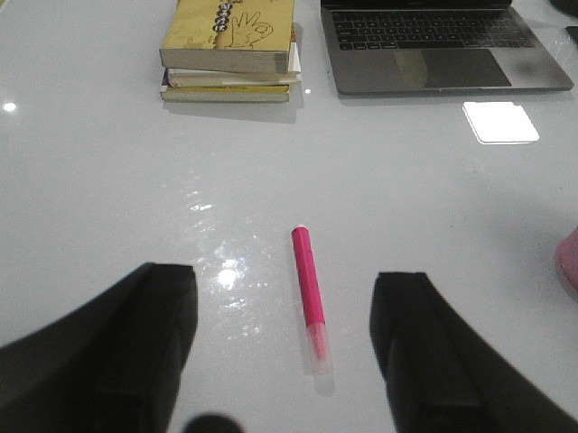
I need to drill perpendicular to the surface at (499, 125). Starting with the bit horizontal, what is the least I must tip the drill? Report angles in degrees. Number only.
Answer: 90
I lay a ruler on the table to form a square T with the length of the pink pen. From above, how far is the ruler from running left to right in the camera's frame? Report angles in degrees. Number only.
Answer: 10
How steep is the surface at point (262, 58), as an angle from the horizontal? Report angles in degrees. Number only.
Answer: 90
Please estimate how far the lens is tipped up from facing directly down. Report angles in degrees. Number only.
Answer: 37
